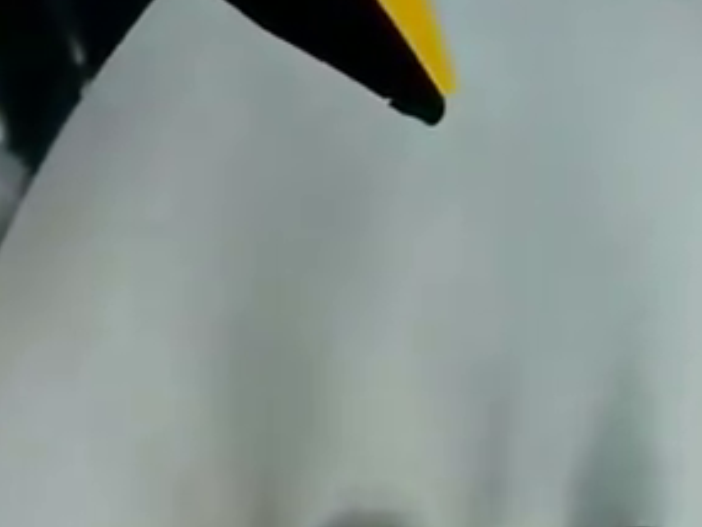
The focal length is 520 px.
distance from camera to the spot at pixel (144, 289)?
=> Somewhere near 15.6 cm.
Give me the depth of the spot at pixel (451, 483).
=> Estimated at 12.5 cm.
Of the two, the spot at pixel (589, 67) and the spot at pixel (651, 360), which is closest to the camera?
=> the spot at pixel (651, 360)
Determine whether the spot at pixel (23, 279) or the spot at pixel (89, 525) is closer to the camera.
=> The spot at pixel (89, 525) is nearer.
